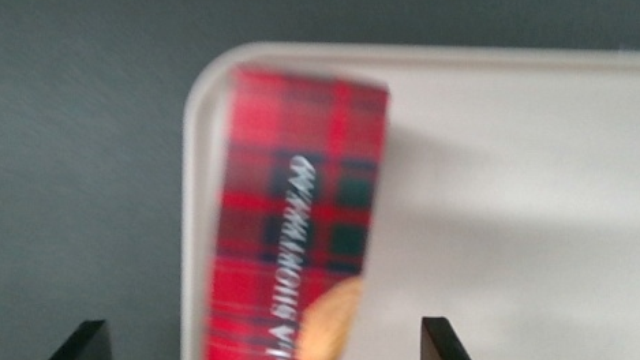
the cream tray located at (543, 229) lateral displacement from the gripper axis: right by 123 millimetres
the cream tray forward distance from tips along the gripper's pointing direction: 77 millimetres
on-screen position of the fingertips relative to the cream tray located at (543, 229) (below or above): below
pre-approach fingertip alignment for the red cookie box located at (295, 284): right by 11 millimetres, up by 24 millimetres
